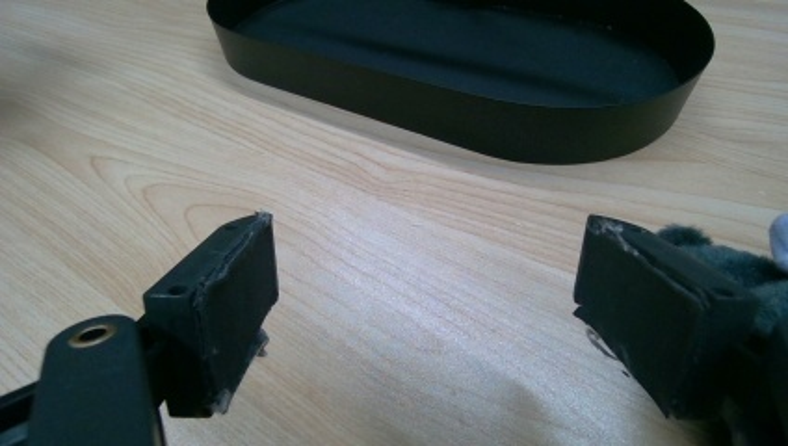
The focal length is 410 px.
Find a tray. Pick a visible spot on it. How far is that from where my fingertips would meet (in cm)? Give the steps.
Where the fingertips would meet: at (425, 246), depth ≈ 11.2 cm
Tray: at (551, 82), depth ≈ 22.4 cm
Forward = object depth − fingertip depth = 22.4 − 11.2 = 11.2 cm
Right of the fingertips ≈ 7.9 cm
Down from the fingertips ≈ -8.4 cm
Total distance = √(forward² + right² + down²) = √(11.2² + 7.9² + (-8.4)²) = 16.1 cm
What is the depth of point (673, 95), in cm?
16.7
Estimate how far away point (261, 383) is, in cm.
12.5
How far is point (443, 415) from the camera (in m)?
0.116
